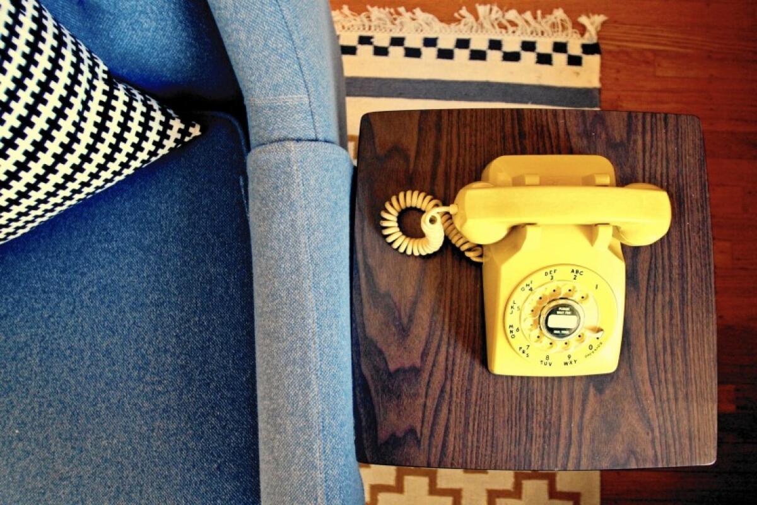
Teleop here, how wide is the yellow rotary phone seen at (544, 257) so I can set the jaws? A rough figure will do. -> 9 inches
width of the rotary dial seen at (559, 314)? A rough figure will do. -> 4 inches
Range to the yellow rotary phone seen at (544, 257)? A rough figure will do. -> 27 inches
